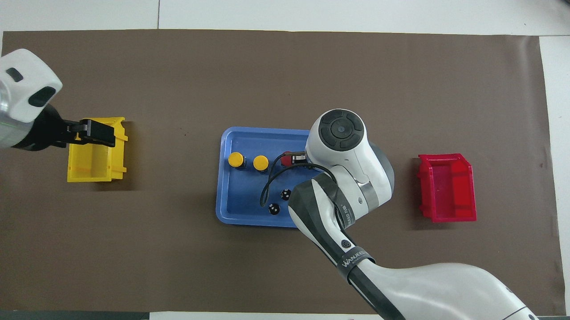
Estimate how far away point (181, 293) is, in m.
0.816
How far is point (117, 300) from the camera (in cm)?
80.9
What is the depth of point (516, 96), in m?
0.877
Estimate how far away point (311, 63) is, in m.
0.888
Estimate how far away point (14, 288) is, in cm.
81.3
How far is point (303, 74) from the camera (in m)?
0.886
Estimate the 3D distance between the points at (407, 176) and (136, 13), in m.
0.926
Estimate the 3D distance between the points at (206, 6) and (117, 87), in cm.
35.4
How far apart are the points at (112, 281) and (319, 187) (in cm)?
67.2
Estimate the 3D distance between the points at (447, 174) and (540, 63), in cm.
43.4
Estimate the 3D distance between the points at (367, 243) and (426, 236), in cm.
16.3
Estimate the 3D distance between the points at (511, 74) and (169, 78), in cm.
99.0
